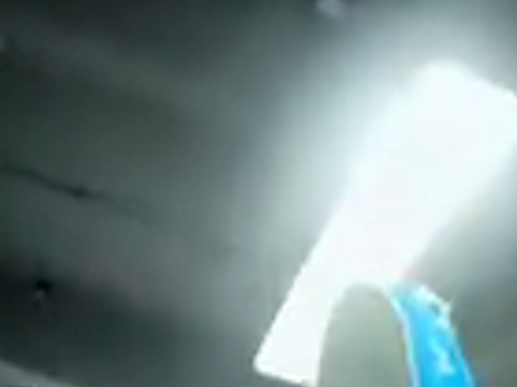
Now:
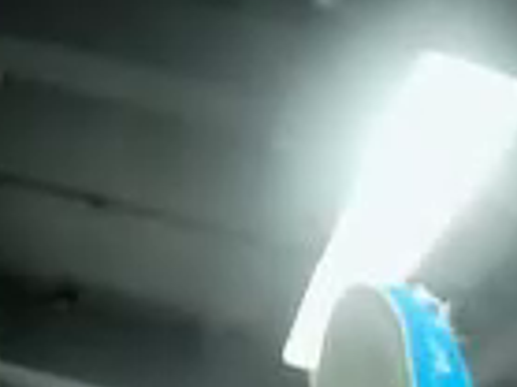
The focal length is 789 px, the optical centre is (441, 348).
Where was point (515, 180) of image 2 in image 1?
[500, 203]
